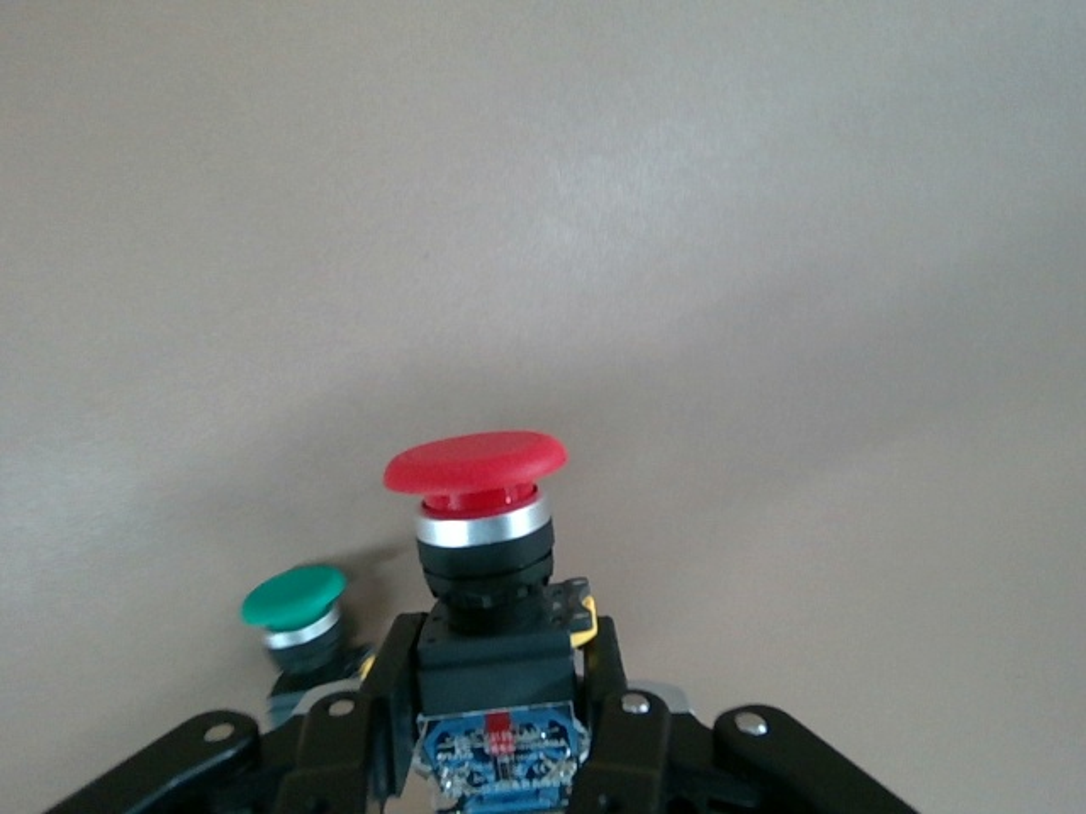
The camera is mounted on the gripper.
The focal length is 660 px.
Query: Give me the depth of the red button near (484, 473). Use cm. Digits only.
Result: 13.5
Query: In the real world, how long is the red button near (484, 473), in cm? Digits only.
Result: 3.9
